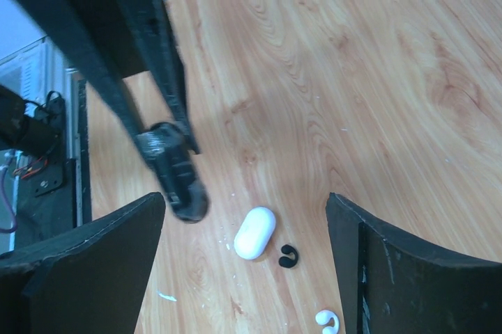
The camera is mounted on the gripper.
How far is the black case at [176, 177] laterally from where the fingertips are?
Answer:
3.9 centimetres left or so.
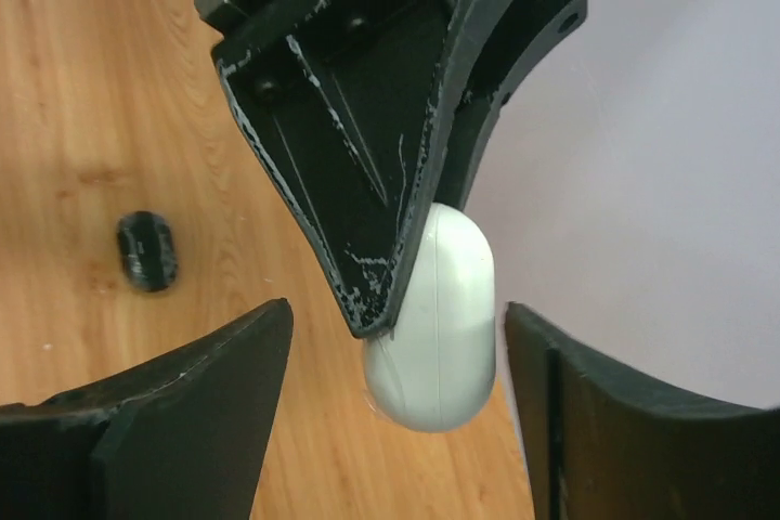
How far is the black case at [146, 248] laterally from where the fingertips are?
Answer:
20.3 centimetres left or so.
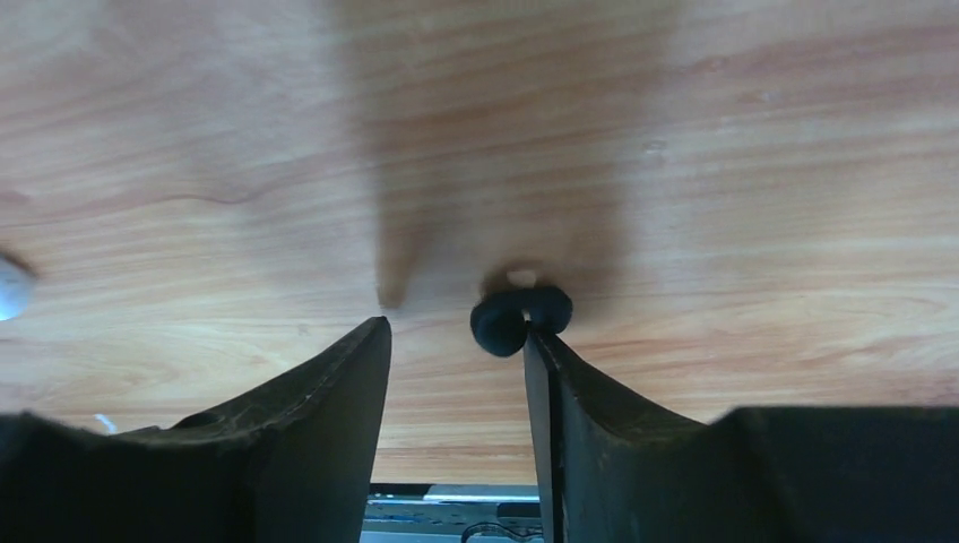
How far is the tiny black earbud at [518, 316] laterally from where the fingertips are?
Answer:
1.8 centimetres right or so.
